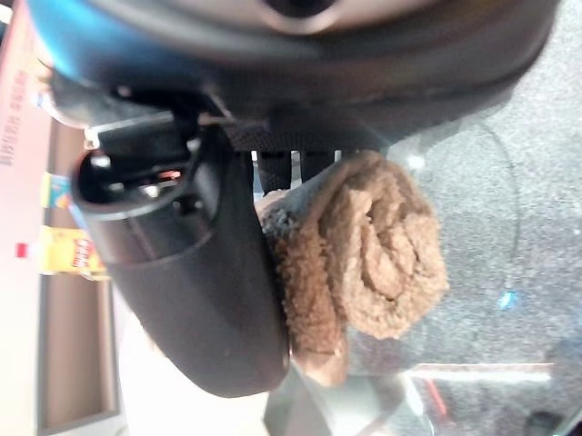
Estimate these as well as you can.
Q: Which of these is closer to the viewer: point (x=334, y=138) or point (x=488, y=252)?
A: Point (x=334, y=138), by the look of it.
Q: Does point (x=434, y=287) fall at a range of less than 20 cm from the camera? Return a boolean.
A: True
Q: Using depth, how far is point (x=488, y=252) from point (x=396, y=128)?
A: Straight line: 54.0 cm.
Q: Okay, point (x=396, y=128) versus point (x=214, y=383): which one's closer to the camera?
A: Pretty sure it's point (x=396, y=128).
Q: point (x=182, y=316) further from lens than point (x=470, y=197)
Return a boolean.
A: False
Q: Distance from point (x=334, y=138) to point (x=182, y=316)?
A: Somewhere around 5.8 cm.
